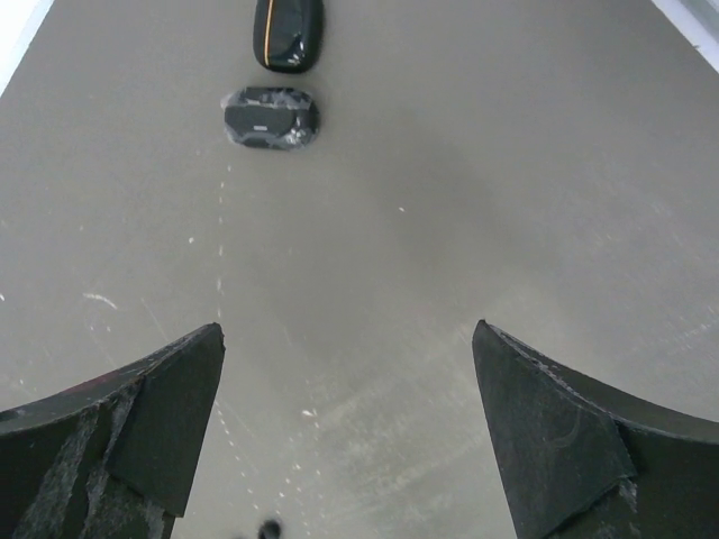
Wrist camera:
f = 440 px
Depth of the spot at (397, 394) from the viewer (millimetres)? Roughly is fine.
310 mm
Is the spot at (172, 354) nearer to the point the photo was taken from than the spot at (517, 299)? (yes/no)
yes
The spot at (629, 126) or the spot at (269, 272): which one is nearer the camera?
the spot at (629, 126)
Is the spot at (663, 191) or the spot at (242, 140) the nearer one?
the spot at (663, 191)
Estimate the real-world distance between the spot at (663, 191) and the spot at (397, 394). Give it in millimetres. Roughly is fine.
204 mm
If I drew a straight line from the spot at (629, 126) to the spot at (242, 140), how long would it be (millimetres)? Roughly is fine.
233 mm
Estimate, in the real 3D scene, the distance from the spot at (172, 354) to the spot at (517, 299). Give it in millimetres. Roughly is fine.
218 mm
